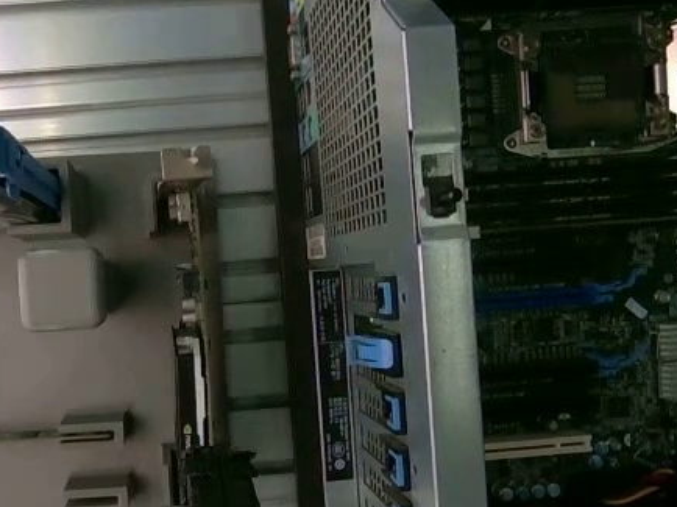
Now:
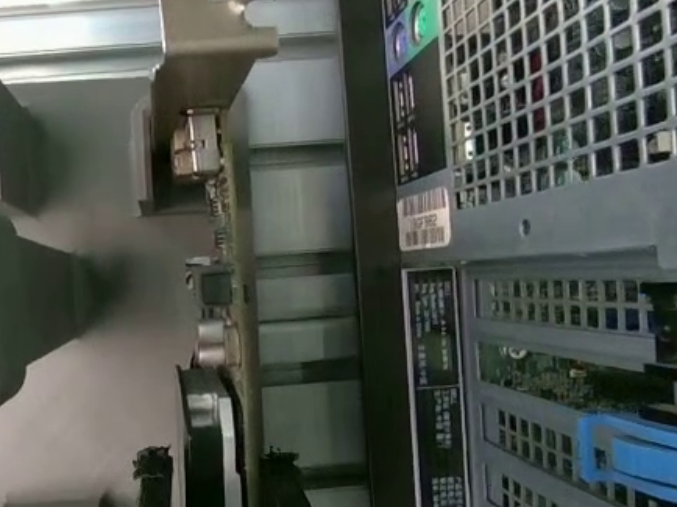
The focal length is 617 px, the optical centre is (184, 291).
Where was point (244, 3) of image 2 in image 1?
[198, 158]
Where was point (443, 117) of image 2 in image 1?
[321, 185]
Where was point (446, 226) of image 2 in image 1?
[323, 247]
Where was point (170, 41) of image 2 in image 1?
[166, 173]
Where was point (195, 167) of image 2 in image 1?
[180, 219]
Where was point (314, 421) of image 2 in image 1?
[259, 366]
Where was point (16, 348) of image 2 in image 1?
[104, 303]
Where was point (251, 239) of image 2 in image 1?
[217, 252]
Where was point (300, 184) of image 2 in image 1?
[249, 217]
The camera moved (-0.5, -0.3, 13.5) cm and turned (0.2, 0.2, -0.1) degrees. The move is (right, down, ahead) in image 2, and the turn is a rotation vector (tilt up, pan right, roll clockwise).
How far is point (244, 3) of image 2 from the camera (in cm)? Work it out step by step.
Match in image 1: (198, 158)
Lens distortion: small
Without the rotation = (198, 158) rotated by (-0.2, -0.2, 0.1) degrees = (196, 160)
Shift in y = 160 - 3 = 157 px
Pixels from centre = 160 - 291 = -131 px
Depth = (focal length · move down - pixels from centre · move ahead) / shift = (617 · (-0.3) - (-131) · 13.5) / 157 = (-185.1 - (-1768.5)) / 157 = 1583.4 / 157 = 10.1 cm
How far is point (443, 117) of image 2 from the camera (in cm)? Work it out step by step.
Match in image 1: (321, 185)
Lens distortion: small
Without the rotation = (321, 185) rotated by (-0.2, -0.2, 0.1) degrees = (319, 188)
Shift in x = 319 - 443 = -124 px
Pixels from centre = 319 - 184 = 135 px
Depth = (focal length · move right - pixels from centre · move ahead) / shift = (617 · (-0.5) - 135 · 13.5) / (-124) = (-308.5 - 1822.5) / (-124) = -2131 / (-124) = 17.2 cm
